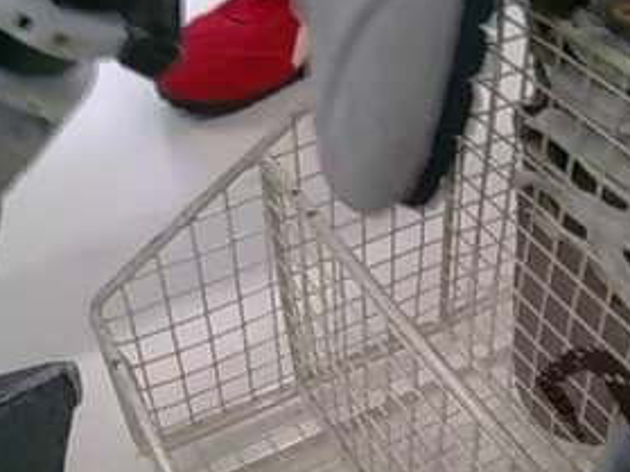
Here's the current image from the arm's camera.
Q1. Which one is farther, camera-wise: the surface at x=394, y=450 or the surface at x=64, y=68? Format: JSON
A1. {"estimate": "surface at x=394, y=450"}

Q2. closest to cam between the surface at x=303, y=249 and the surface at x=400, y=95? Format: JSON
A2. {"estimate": "surface at x=400, y=95"}

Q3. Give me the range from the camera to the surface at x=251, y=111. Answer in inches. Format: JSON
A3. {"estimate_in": 21.9}

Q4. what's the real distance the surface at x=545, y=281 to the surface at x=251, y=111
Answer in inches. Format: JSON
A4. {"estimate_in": 11.8}

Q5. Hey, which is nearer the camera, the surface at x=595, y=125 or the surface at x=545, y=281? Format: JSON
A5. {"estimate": "surface at x=595, y=125"}

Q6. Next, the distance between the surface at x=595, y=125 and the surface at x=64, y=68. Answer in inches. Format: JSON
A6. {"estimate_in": 5.8}

